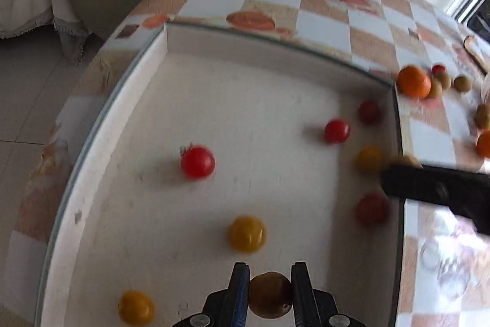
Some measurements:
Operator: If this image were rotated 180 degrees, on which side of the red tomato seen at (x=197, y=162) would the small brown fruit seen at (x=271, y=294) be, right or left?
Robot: left
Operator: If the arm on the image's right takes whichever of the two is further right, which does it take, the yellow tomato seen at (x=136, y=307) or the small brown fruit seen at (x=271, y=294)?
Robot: the small brown fruit
